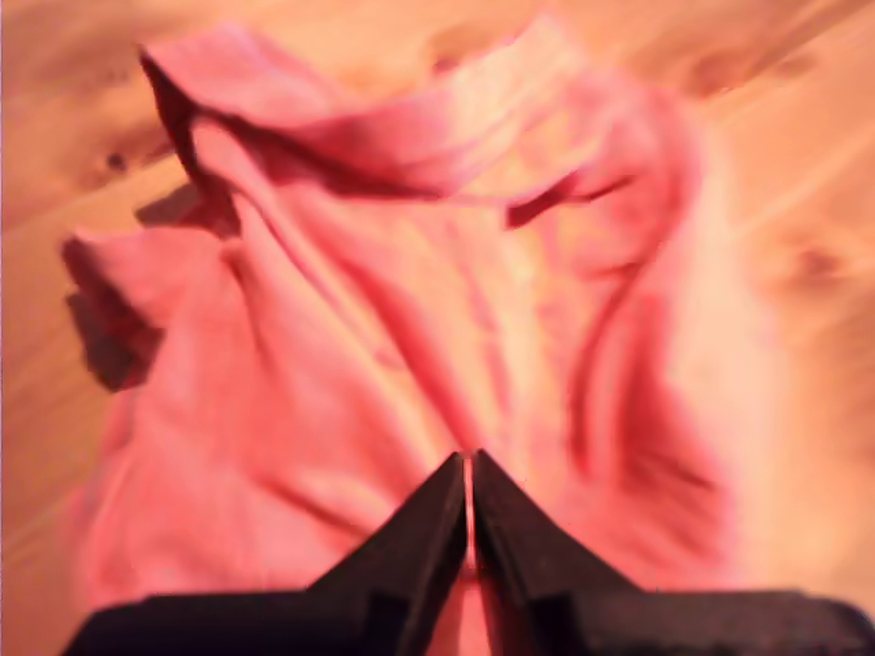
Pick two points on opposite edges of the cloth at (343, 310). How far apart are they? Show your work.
Physical size ≈ 22.8 cm
Endpoints: (101, 319), (753, 297)
Size in pixels = √((753 − 101)² + (319 − 297)²) = 652 px
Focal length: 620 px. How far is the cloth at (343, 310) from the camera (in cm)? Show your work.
Distance = focal length × physical size ÷ size in pixels = 620 × 22.8 ÷ 652 = 21.7 cm
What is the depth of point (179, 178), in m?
0.230
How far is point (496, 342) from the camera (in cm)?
20.3
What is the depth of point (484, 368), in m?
0.199
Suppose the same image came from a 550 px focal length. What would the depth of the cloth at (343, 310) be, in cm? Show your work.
Distance = focal length × physical size ÷ size in pixels = 550 × 22.8 ÷ 652 = 19.2 cm
